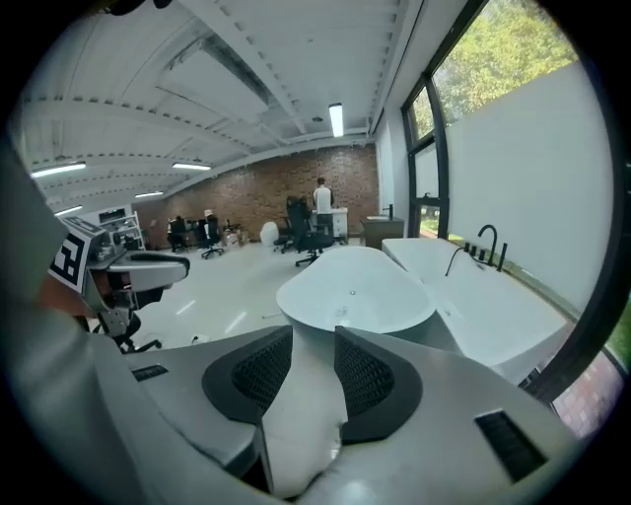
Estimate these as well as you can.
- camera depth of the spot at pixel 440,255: 141 centimetres.
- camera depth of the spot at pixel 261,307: 173 centimetres.
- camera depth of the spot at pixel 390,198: 303 centimetres.
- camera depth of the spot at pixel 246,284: 235 centimetres.
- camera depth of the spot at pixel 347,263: 157 centimetres.
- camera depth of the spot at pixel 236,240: 493 centimetres.
